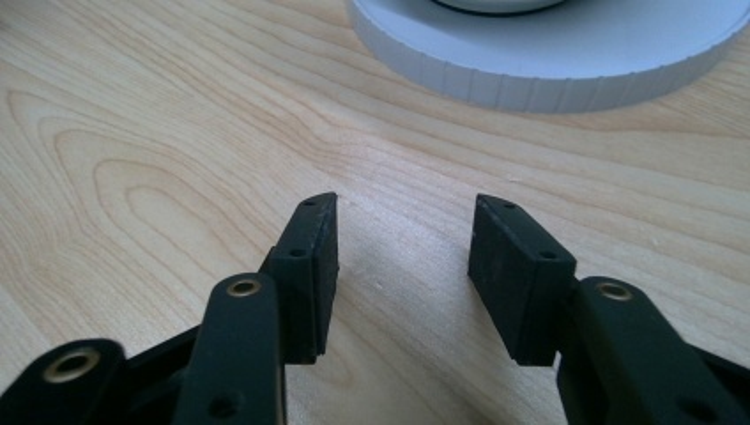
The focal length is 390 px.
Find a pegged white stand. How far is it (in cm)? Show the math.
Position in the image: (589, 55)
Opposite edges: (377, 56), (720, 56)
Span in pixels = 720 - 377 = 343 px
True span ≈ 12.1 cm
Depth = focal length * true span / span in pixels = 390 * 12.1 / 343 = 13.8 cm
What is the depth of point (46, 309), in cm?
11.7
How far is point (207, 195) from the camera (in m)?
0.13
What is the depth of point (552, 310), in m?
0.07
